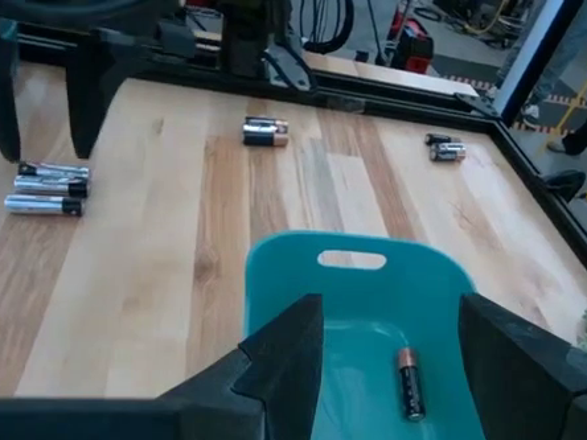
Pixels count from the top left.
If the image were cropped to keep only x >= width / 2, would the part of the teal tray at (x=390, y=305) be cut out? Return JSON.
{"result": "no"}
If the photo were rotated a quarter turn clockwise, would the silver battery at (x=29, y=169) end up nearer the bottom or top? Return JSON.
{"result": "top"}
